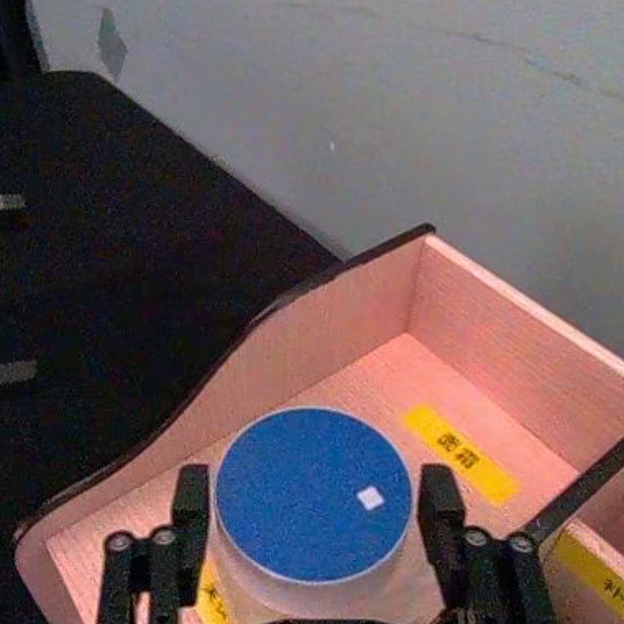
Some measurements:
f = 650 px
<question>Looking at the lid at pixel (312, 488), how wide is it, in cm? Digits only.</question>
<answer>4.6</answer>
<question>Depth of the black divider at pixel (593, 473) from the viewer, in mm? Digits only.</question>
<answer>185</answer>
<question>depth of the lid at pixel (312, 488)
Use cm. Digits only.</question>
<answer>15.3</answer>
